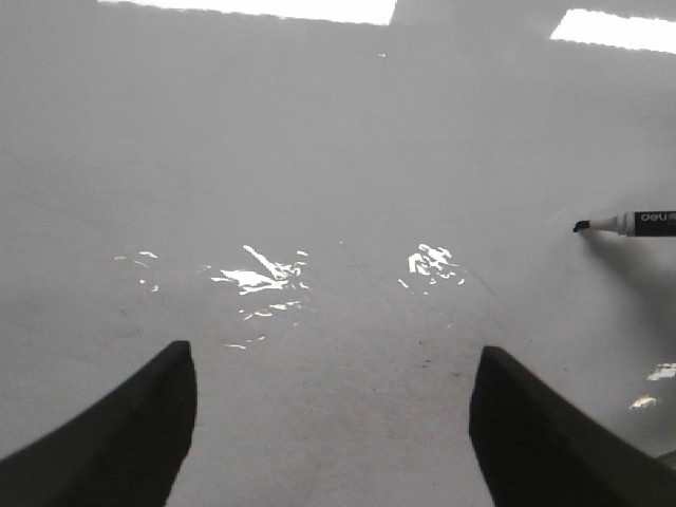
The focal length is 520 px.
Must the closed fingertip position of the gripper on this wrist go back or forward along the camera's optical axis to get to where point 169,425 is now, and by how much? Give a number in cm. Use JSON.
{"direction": "back", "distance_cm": 2.3}

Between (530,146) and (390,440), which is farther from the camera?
(530,146)

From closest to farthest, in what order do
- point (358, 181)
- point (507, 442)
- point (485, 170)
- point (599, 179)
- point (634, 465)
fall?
1. point (634, 465)
2. point (507, 442)
3. point (358, 181)
4. point (485, 170)
5. point (599, 179)

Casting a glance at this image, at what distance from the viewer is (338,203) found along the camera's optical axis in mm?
245

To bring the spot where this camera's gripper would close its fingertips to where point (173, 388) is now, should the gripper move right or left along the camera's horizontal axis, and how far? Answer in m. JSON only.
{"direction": "left", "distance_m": 0.029}

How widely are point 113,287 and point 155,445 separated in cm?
13.2

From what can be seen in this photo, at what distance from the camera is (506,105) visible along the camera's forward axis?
28.4 cm

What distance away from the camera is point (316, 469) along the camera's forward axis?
237 mm

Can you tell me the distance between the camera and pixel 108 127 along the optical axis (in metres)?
0.204

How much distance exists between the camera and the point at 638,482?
0.068 m

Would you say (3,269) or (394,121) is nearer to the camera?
(3,269)

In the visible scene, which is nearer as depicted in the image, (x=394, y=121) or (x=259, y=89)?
(x=259, y=89)

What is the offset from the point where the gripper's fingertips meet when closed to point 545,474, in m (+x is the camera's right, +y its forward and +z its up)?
(0.033, -0.034, -0.005)

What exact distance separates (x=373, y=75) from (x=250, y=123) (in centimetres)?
6.6

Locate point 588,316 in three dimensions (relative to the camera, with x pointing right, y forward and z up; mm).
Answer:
(146, 307, -49)

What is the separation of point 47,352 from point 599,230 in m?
0.292

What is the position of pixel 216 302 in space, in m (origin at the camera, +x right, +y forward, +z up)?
(-0.052, 0.222, -0.030)

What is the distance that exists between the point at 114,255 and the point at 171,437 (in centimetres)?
12.8

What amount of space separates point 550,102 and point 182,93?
0.665 ft

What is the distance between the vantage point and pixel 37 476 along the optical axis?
0.065 metres

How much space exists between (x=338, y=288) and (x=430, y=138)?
0.090 meters

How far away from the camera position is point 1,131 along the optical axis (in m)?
0.190

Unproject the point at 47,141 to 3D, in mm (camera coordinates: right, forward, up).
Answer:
(-109, 196, 34)

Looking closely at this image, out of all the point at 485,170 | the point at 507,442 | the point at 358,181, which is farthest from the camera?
the point at 485,170

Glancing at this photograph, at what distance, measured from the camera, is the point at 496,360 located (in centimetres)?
10.6

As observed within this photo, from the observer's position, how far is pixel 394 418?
10.00 inches

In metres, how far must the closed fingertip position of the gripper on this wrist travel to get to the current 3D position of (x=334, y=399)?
0.134
